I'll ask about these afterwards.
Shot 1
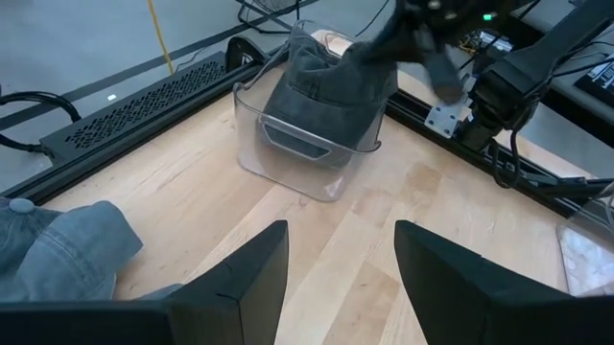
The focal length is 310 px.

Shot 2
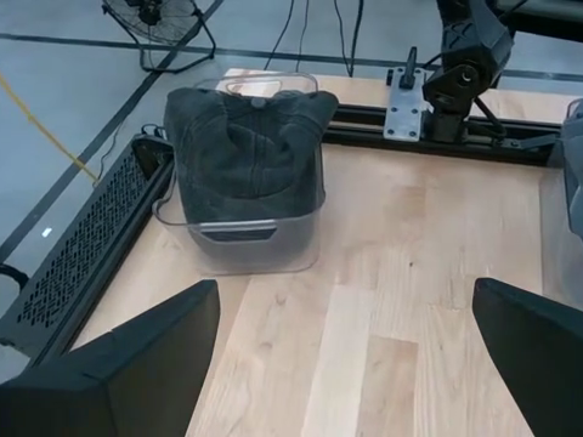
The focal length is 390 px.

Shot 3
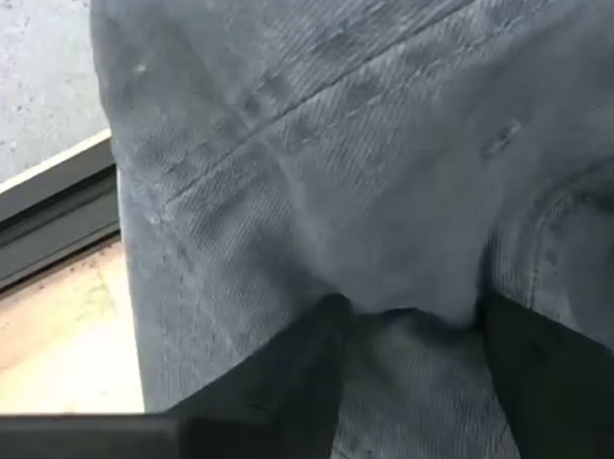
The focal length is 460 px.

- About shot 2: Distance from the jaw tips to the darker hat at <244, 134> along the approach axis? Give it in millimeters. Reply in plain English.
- Depth-wise, along the approach, the darker hat at <244, 134> lies in front of the fingers by 333 mm.
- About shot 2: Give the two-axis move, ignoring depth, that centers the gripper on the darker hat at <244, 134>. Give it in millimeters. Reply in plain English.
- The gripper is lined up with the darker hat at <244, 134> once it moves 77 mm to the left and 0 mm up.
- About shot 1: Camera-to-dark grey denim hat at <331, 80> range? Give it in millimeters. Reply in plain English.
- Along the camera's viewing axis, the dark grey denim hat at <331, 80> is 382 mm out.
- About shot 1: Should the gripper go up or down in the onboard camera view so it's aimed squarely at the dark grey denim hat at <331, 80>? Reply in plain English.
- In the wrist camera frame, the gripper points at the dark grey denim hat at <331, 80> by going up.
